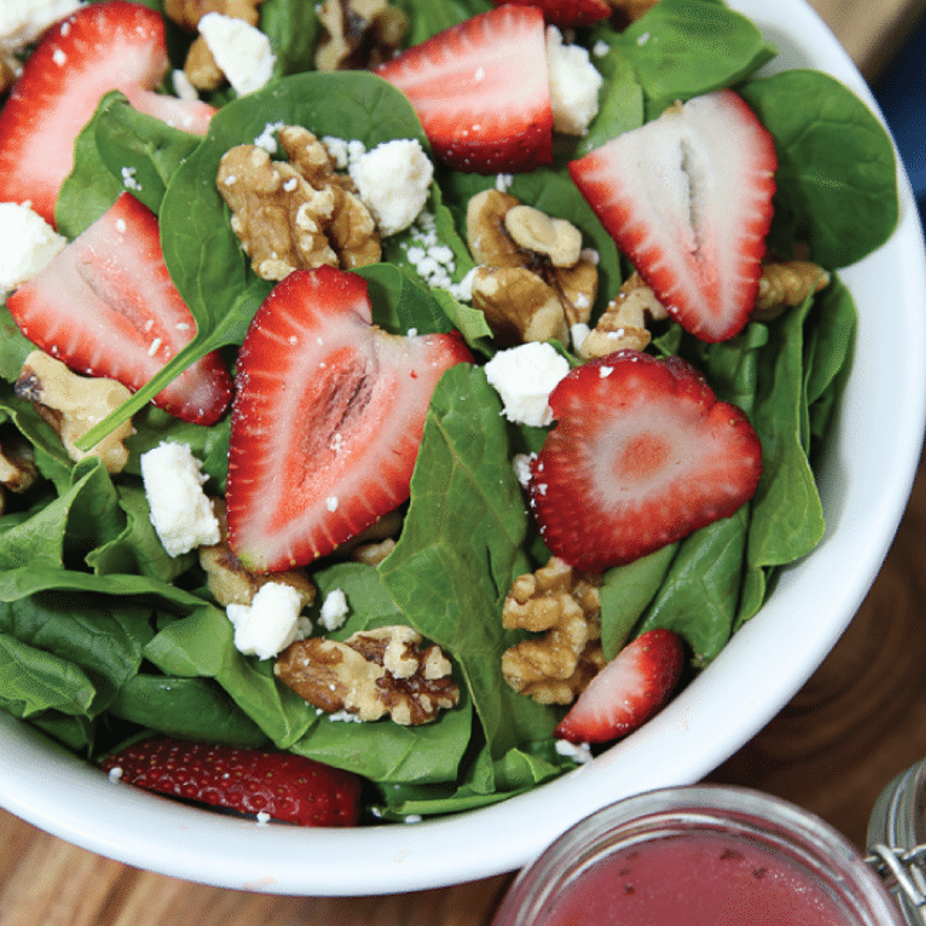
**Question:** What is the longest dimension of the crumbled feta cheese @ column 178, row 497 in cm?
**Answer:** The actual length of the crumbled feta cheese @ column 178, row 497 is close to 1.5 centimetres.

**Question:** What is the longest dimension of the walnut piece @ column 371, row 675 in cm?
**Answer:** The actual length of the walnut piece @ column 371, row 675 is close to 2.5 centimetres.

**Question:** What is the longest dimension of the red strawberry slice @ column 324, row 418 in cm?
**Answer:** The actual length of the red strawberry slice @ column 324, row 418 is close to 4.1 centimetres.

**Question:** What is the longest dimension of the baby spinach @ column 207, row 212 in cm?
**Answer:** The actual length of the baby spinach @ column 207, row 212 is close to 6.4 centimetres.

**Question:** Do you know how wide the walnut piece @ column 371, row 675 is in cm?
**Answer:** A grasp on the walnut piece @ column 371, row 675 requires a jaw opening of about 1.3 centimetres.

